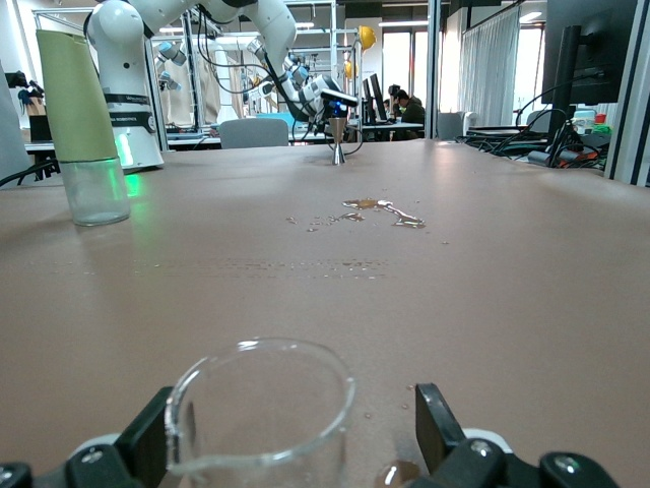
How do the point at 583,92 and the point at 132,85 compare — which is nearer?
the point at 132,85

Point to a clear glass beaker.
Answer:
[259,417]

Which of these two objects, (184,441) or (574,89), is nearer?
(184,441)

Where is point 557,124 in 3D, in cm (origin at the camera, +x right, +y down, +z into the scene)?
(63.4, -33.4, 107.5)

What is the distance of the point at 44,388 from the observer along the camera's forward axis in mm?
206

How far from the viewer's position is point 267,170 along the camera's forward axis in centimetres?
97.3

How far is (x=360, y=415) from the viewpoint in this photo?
18.0cm

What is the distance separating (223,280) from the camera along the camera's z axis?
33.3 centimetres

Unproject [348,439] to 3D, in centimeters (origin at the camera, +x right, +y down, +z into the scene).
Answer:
(0.9, 8.2, 16.6)

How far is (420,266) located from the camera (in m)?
0.343

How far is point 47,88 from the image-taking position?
46.8cm

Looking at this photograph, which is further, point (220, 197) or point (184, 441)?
point (220, 197)

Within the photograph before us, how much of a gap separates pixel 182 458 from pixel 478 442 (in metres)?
0.118

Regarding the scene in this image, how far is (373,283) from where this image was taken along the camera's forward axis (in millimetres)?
317

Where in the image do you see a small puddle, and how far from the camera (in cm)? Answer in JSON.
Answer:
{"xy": [362, 204], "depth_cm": 58.0}

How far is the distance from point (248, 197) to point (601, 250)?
49.9cm

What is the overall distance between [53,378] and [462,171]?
2.665 feet

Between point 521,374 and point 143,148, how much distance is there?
1065mm

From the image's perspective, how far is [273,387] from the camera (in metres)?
0.197
